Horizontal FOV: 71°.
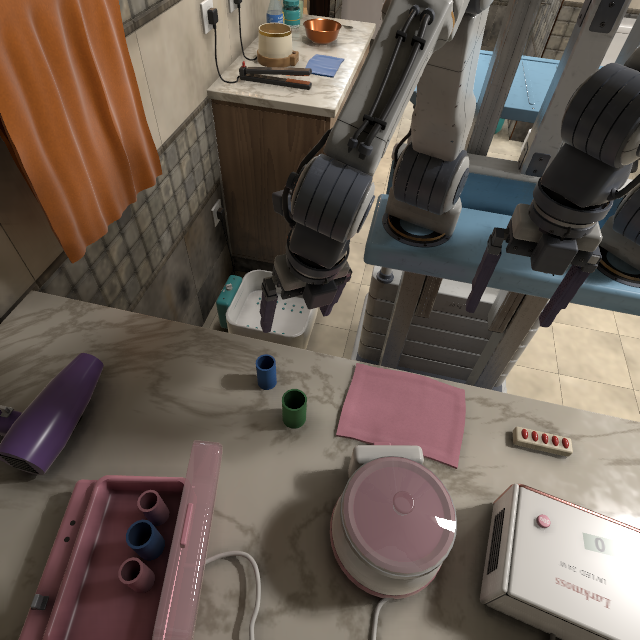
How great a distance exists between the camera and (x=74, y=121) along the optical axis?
0.832 meters

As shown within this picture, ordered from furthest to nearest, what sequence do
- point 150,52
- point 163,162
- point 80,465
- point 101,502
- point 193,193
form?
point 193,193
point 163,162
point 150,52
point 80,465
point 101,502

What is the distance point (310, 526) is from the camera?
0.641 metres

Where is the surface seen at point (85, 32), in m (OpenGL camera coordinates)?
(-0.420, 0.516, -0.803)

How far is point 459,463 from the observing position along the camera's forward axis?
713 millimetres

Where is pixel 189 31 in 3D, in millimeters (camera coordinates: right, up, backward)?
(-397, 878, -1363)

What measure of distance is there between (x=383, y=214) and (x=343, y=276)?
358mm

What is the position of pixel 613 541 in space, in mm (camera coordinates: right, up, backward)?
(371, -280, -566)

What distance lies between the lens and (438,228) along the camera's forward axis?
80.6 cm

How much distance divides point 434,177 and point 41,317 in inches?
30.22

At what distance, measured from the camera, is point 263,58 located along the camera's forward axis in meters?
1.675

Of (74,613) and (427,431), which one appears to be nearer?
(74,613)

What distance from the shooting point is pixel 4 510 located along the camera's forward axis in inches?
25.06

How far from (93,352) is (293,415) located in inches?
15.72

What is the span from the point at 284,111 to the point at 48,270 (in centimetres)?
95.2

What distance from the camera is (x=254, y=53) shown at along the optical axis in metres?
1.772

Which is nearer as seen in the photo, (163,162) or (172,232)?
(163,162)

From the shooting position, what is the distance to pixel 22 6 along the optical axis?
2.213 feet

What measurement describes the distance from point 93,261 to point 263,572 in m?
0.878

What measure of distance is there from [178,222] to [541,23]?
2.888 meters

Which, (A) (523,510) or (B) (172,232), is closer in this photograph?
(A) (523,510)

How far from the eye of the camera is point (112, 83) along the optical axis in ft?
2.998

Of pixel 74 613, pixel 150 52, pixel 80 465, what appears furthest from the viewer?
pixel 150 52
